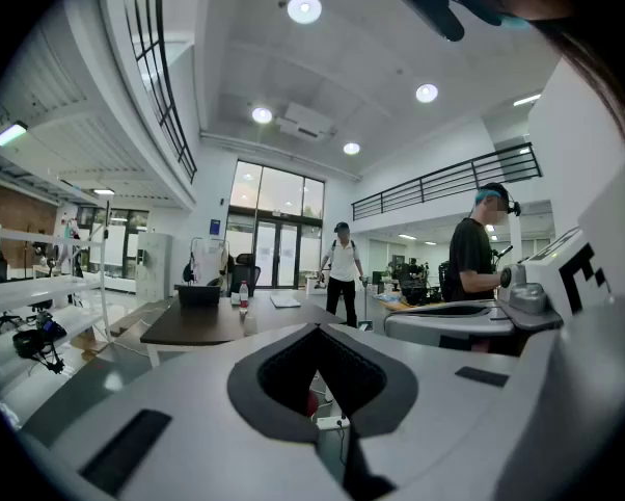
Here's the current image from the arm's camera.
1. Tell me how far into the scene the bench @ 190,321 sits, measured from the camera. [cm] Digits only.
77
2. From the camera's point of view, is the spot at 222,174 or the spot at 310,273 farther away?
spot at 310,273
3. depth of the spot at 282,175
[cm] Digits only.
527
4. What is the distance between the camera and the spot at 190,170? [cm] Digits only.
331
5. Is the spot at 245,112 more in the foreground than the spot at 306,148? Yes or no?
Yes
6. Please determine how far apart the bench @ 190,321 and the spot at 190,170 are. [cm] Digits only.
439
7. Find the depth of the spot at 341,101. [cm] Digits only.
317
